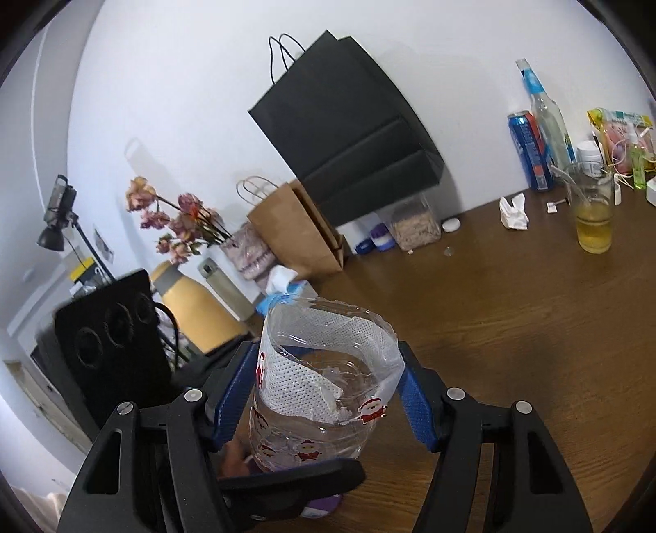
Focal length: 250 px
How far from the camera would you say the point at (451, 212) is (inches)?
20.5 inches

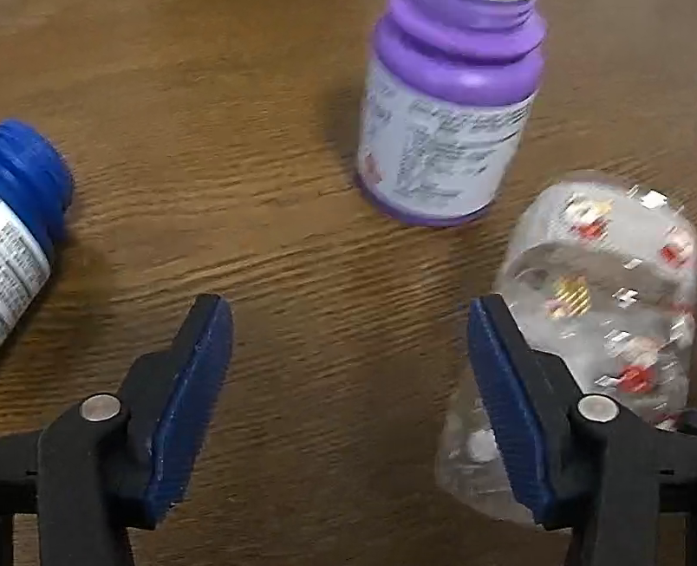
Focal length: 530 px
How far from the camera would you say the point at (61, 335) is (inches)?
6.9 inches

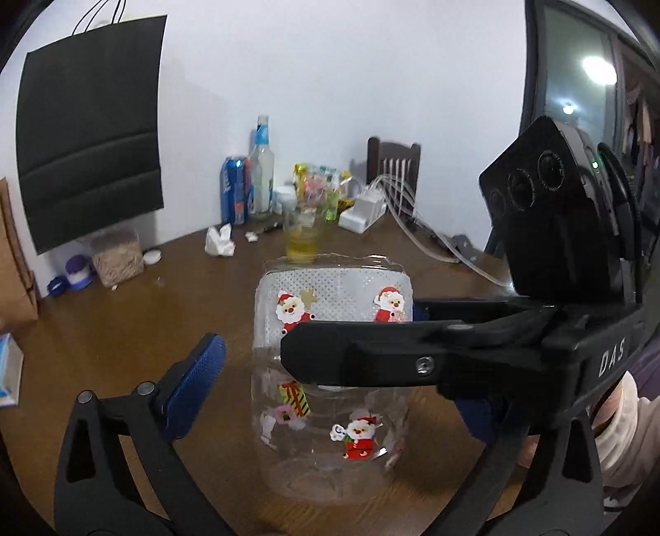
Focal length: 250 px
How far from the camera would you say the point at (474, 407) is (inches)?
2.6 inches

